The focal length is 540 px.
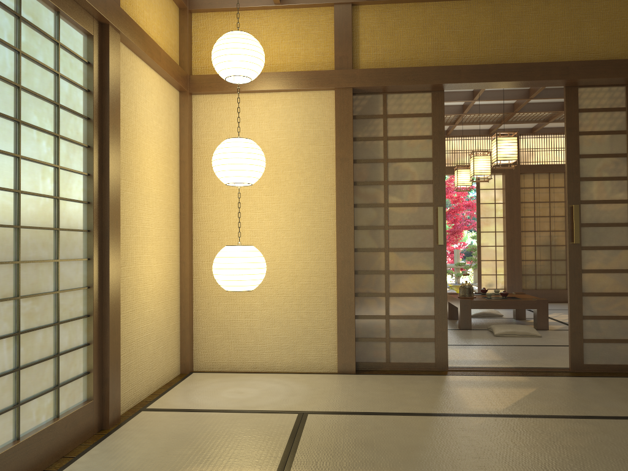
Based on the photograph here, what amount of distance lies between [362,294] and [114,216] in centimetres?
210

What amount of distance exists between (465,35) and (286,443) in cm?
329

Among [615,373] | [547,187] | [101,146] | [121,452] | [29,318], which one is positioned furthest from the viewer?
[547,187]

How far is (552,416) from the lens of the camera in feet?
10.2

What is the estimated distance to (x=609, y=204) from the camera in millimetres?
4243

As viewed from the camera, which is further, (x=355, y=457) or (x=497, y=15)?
(x=497, y=15)

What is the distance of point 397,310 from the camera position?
14.3 feet

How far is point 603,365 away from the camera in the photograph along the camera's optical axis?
4211 millimetres

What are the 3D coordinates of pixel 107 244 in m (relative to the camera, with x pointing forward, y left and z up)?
(2.99, 1.13, -0.05)

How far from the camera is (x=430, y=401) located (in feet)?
11.2

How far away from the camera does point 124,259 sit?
3287 millimetres

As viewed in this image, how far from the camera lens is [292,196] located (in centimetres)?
433

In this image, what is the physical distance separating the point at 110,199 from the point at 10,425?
4.10 ft

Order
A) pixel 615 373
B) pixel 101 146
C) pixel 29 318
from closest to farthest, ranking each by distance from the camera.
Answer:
1. pixel 29 318
2. pixel 101 146
3. pixel 615 373

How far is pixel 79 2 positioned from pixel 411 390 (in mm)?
3028

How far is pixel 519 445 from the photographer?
104 inches

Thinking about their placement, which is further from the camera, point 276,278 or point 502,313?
point 502,313

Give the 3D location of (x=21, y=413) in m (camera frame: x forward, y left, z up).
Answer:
(2.31, 1.25, -0.76)

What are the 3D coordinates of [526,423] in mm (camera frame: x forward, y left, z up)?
(2972, -1161, -1027)

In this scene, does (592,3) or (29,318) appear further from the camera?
(592,3)

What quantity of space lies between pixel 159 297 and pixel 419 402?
1.91 meters

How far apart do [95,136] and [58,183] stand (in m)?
0.43

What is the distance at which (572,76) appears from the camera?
409cm
